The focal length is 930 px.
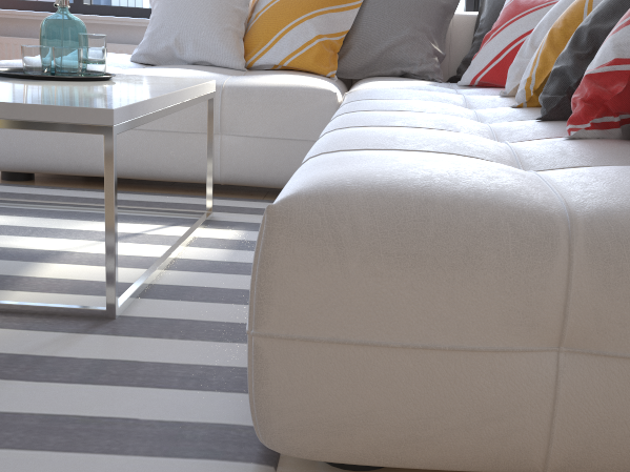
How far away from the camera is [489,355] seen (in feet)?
3.95

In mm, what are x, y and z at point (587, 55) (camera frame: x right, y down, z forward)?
(666, -443, 2255)

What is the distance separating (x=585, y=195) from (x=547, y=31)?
1.84m

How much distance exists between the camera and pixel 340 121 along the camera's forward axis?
2.20 metres

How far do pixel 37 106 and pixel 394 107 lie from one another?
3.24 ft

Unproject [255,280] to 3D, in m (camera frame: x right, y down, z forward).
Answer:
(-0.08, 0.06, 1.22)

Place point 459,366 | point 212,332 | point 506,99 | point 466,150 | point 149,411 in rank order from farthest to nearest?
point 506,99
point 212,332
point 466,150
point 149,411
point 459,366

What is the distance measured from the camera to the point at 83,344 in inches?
71.5

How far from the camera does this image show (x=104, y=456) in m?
1.36

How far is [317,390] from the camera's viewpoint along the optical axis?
4.04 ft

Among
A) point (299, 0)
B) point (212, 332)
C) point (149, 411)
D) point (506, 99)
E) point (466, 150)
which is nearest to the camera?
point (149, 411)

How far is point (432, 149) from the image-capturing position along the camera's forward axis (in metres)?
1.68

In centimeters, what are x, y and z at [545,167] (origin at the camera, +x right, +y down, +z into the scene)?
(42, -12, 167)

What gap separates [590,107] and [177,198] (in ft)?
5.81

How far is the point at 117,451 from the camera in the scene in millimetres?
1373

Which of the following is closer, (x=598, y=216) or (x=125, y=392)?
(x=598, y=216)

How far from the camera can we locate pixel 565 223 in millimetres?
1203

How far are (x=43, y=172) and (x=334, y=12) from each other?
1.33m

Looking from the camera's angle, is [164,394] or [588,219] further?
[164,394]

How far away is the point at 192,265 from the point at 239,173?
3.30 feet

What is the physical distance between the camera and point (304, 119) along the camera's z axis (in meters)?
3.31

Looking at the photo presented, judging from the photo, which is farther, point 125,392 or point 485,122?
point 485,122

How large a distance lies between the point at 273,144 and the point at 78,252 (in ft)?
3.38
